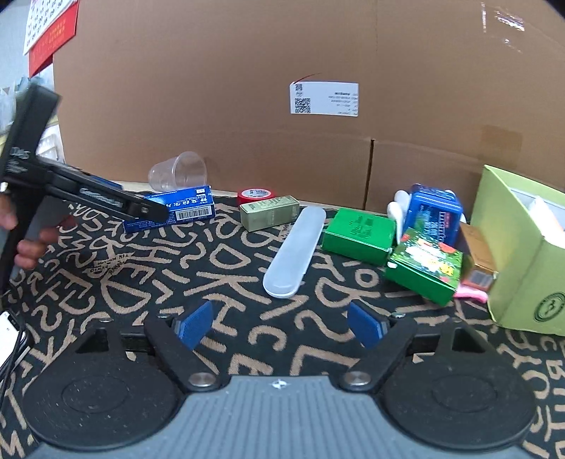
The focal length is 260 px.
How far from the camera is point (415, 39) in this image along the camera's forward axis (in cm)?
20.1

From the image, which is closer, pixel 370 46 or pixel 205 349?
pixel 205 349

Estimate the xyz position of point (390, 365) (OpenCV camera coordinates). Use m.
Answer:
(0.030, 0.034, 0.060)

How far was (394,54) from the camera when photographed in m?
0.221

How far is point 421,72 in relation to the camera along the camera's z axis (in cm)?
22.2

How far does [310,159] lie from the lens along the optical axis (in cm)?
32.3

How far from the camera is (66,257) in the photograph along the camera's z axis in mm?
230

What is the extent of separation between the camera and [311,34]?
9.21 inches

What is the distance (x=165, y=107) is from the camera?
0.335 m

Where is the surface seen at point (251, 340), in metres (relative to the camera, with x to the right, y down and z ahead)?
(-0.018, 0.067, 0.164)

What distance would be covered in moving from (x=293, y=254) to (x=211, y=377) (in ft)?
0.582

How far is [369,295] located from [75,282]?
27.2cm

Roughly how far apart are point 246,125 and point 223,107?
4.2 cm

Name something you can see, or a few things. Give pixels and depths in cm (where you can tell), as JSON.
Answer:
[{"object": "green box", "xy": [358, 231], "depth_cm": 24.3}, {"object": "long translucent case", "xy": [295, 247], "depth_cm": 23.9}, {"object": "colourful green packet", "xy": [424, 270], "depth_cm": 17.9}, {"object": "small gold carton", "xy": [270, 212], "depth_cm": 27.7}, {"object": "blue pack", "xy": [433, 214], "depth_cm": 21.8}, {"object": "light green bin", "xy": [519, 261]}]

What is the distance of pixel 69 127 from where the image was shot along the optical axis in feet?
1.362

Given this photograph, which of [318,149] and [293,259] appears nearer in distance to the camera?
[293,259]

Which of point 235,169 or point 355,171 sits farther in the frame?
point 235,169

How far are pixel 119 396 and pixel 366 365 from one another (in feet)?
0.201
